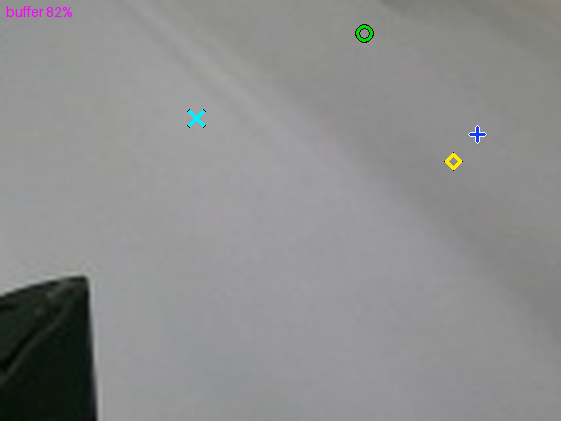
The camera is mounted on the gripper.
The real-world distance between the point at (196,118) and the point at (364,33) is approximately 2 inches.
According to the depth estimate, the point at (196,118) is 9 inches from the camera.
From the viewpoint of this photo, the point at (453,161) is 9 inches away.
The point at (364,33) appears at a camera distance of 10 inches.
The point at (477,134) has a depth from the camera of 9 inches.
